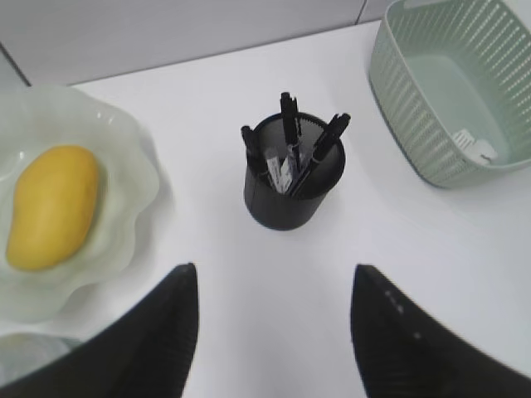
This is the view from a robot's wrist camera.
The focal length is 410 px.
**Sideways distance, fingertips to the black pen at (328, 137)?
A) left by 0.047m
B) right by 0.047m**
B) right by 0.047m

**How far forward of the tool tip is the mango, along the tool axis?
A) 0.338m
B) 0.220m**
B) 0.220m

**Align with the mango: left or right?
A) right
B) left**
B) left

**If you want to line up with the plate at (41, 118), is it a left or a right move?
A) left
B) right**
A) left

